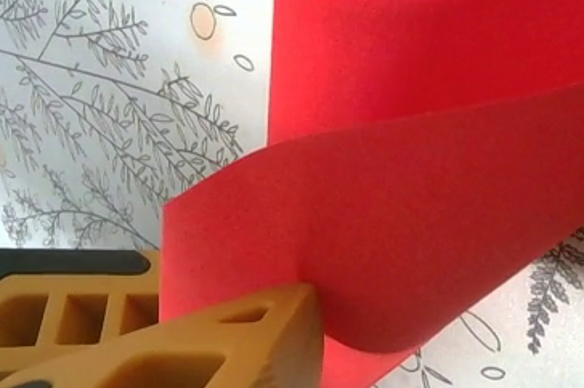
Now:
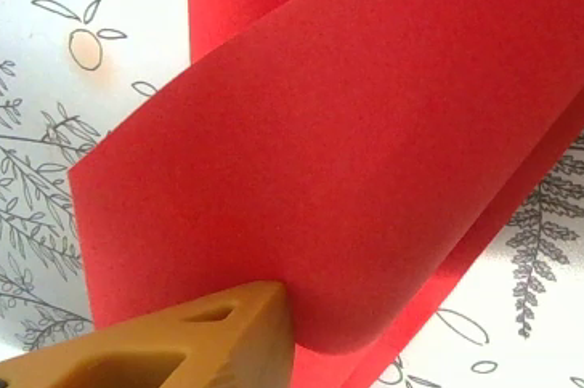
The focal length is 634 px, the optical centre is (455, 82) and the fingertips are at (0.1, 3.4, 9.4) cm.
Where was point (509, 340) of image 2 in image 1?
[519, 352]
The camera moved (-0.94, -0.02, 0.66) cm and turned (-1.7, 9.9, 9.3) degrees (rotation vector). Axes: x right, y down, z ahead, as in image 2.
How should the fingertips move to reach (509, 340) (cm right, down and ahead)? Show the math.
In image 1: (519, 352)
Lens distortion: small
With the camera's turn undone = (519, 352) rotated by (1.7, -9.9, -9.3) degrees = (450, 323)
Shift in x = 450 - 509 = -59 px
Pixels from centre = 450 - 455 = -5 px
Depth = (focal length * move right - pixels from centre * move ahead) / shift = (634 * (-0.94) - (-5) * 0.66) / (-59) = (-595.96 - (-3.3)) / (-59) = -592.66 / (-59) = 10.0 cm
Right of the camera = (x - centre x) * depth / focal length = (509 - 455) * 10.0 / 634 = 0.9 cm
Down from the camera = (y - centre y) * depth / focal length = (340 - 82) * 10.0 / 634 = 4.1 cm
From the fingertips = (right, down, depth) - fingertips = (0.9, 4.1, 10.0) - (0.1, 3.4, 9.4) = (0.8, 0.7, 0.6) cm
Is that point where the fingertips would close? yes
